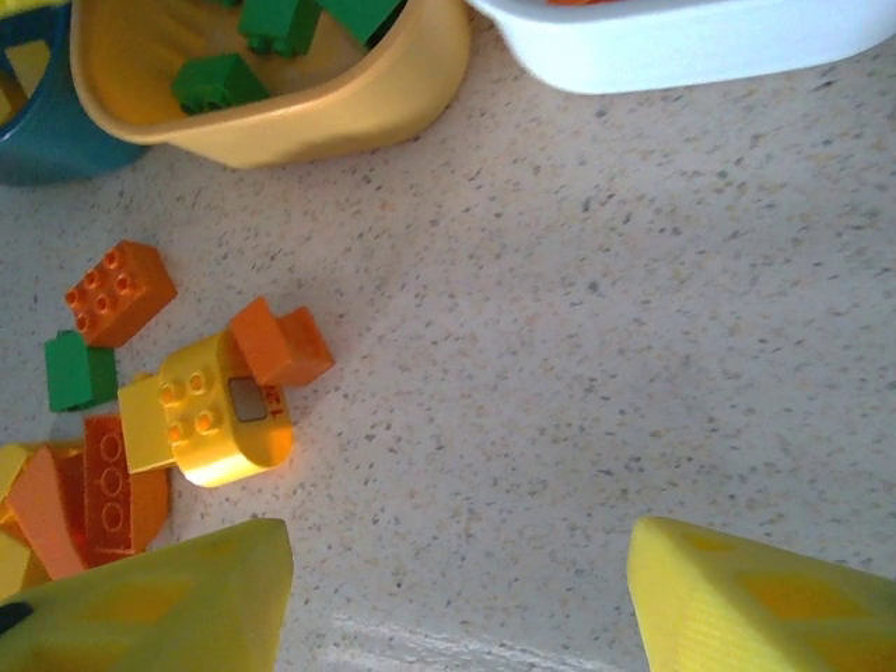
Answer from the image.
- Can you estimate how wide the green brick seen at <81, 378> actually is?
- 1.4 inches
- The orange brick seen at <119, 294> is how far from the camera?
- 10.5 inches
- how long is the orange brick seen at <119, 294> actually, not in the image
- 2.1 inches
